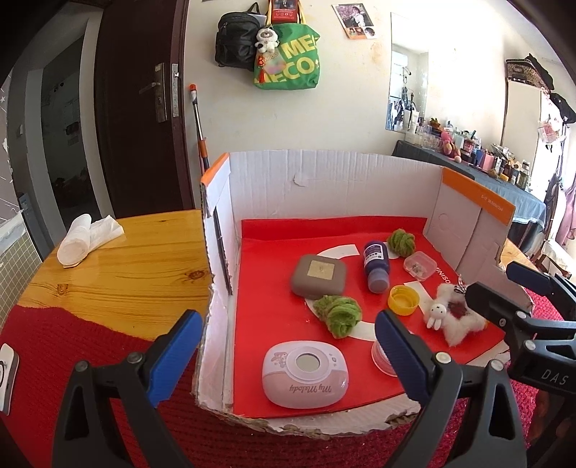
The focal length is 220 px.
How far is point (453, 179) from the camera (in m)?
0.21
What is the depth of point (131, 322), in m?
0.16
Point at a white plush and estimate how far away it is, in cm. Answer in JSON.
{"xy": [454, 329], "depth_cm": 13.7}
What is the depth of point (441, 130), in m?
1.00
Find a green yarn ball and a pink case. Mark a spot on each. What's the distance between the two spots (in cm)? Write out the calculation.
Green yarn ball: pixel (341, 314), depth ≈ 15.0 cm
Pink case: pixel (288, 386), depth ≈ 10.0 cm
Offset across the image ≈ 4.5 cm
Depth offset = 15.0 - 10.0 = 5.0 cm
Total distance = sqrt(offset across the image^2 + depth offset^2) = sqrt(4.5^2 + 5.0^2) = 6.7 cm
